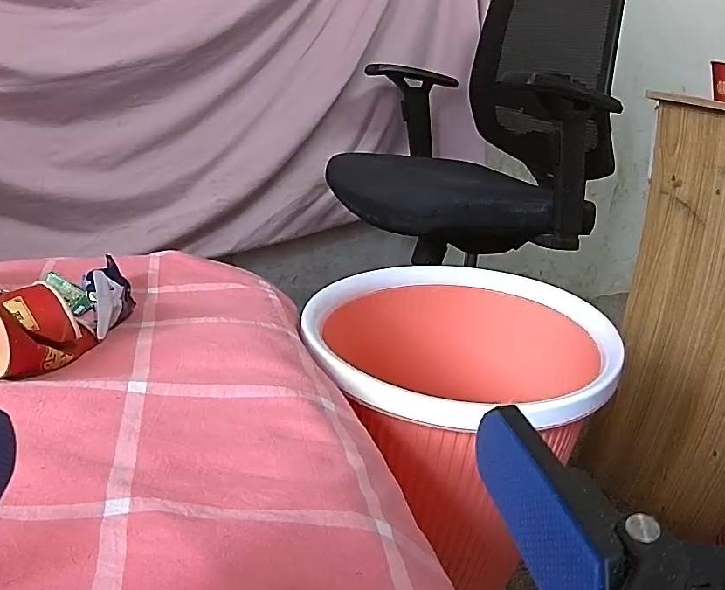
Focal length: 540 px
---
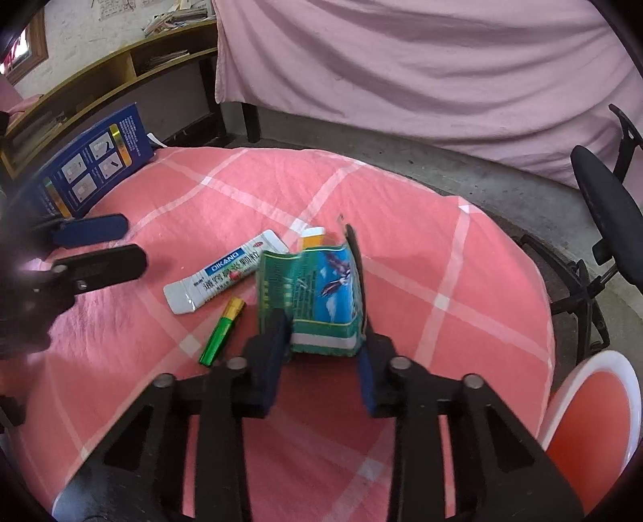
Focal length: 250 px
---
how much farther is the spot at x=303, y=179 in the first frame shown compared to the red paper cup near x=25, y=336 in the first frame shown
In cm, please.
98.5 centimetres.
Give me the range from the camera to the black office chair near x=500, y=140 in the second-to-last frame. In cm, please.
119.0 centimetres.
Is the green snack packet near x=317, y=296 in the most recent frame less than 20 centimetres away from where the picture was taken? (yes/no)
Yes.
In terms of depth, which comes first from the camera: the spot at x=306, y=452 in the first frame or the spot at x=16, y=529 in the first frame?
The spot at x=16, y=529 in the first frame.
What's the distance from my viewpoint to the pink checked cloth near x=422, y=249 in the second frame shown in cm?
15.0 centimetres.
